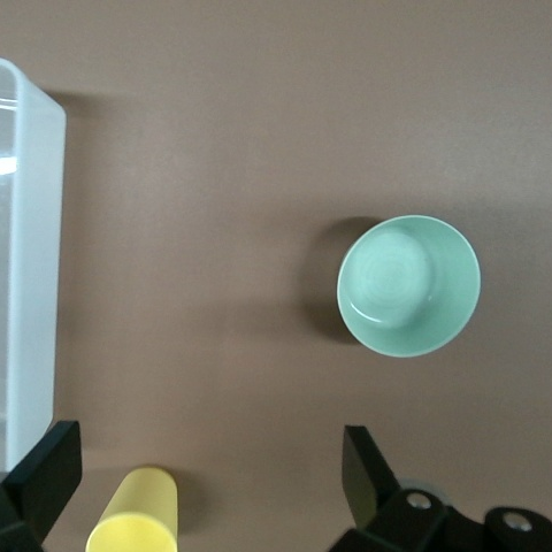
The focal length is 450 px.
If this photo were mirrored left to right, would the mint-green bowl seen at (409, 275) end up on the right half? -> no
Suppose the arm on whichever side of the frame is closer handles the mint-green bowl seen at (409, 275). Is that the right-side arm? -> yes
